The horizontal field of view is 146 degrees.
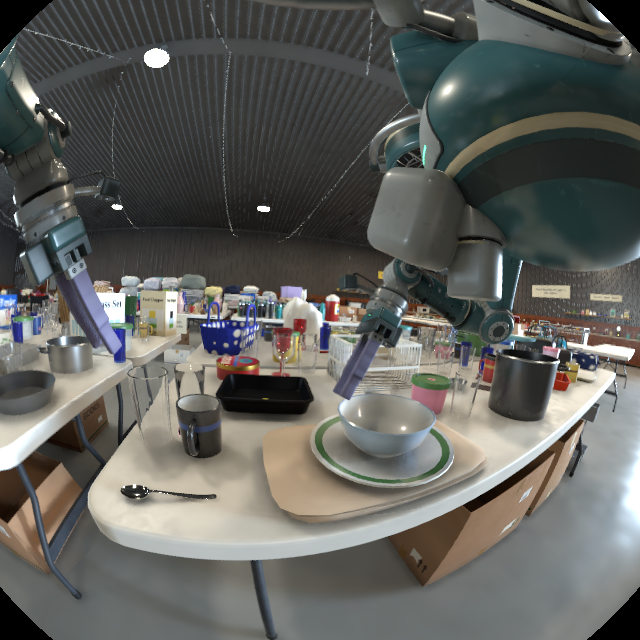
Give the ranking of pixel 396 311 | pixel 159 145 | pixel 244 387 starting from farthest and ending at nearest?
pixel 159 145 > pixel 244 387 > pixel 396 311

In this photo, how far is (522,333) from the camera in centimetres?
149.8

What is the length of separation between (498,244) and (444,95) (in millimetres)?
122

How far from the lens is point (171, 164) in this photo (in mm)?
4595

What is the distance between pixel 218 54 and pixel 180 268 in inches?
330.60

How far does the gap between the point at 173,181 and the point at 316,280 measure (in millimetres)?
6845

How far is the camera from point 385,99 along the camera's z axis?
2.931 meters

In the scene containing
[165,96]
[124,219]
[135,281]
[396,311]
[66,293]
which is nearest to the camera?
[66,293]

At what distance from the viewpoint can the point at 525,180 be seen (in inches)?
3.86

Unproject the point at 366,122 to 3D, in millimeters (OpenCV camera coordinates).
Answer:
(855, -3630, 3564)

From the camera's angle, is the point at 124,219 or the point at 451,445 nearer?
the point at 451,445

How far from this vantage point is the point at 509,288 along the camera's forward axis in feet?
1.192

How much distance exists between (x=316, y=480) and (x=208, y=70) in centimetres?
474.9

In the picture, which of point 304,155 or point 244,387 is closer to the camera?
point 244,387

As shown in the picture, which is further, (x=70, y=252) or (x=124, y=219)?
(x=124, y=219)

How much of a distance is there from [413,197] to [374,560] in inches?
47.16

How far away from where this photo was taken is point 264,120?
356.2 centimetres

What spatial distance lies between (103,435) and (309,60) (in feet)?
15.856

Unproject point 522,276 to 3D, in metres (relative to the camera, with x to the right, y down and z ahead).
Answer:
(8.938, -1.920, 8.448)

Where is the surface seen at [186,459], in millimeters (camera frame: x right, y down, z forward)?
(-222, 232, 331)

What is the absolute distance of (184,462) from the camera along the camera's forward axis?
1.056 feet

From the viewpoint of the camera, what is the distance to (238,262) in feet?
31.565

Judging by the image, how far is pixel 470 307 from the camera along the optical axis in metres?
0.417
